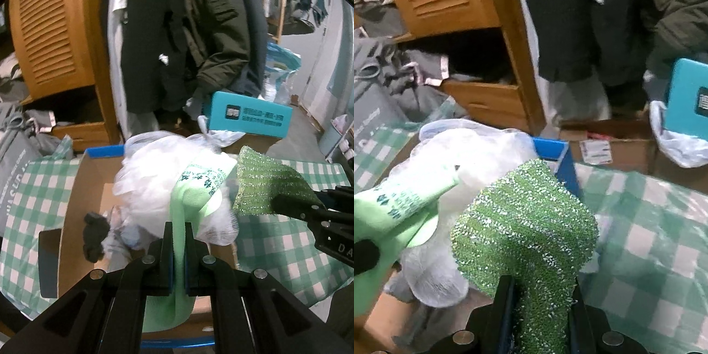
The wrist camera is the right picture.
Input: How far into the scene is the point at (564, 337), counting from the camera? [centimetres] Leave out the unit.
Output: 7.8
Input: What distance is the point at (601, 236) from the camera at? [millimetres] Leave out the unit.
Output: 301
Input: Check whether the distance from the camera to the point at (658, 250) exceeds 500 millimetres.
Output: No
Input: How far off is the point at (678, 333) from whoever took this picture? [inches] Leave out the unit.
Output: 9.0
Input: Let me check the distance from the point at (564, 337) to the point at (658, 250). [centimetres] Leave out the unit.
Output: 24.5
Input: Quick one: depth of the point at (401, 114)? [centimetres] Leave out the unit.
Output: 67.9
